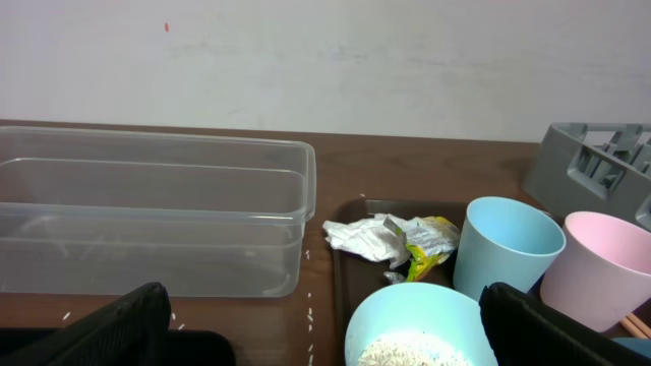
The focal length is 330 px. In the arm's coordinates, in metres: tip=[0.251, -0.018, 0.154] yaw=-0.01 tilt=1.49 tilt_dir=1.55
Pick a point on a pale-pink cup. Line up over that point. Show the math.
Pale-pink cup: pixel (595, 288)
Spot straight below the gripper: below the image
Gap right in the image ≈ 0.219 m
Gap up in the image ≈ 0.111 m
Image right, in the arm's axes = (cos(yaw), sin(yaw)) = (cos(-0.01), sin(-0.01)) = (1.000, -0.010)
Image up, in the arm's axes = (-sin(yaw), cos(yaw)) = (0.010, 1.000)
Move = gap right × image right + gap up × image up = 0.219 × (1.000, -0.010) + 0.111 × (0.010, 1.000) = (0.220, 0.109) m
Goal = tip + move = (0.251, -0.018) + (0.220, 0.109) = (0.471, 0.091) m
Length of the move = √(0.220² + 0.109²) = 0.246 m
Already lined up (within 0.02 m)? 0.246 ≥ 0.02, so no
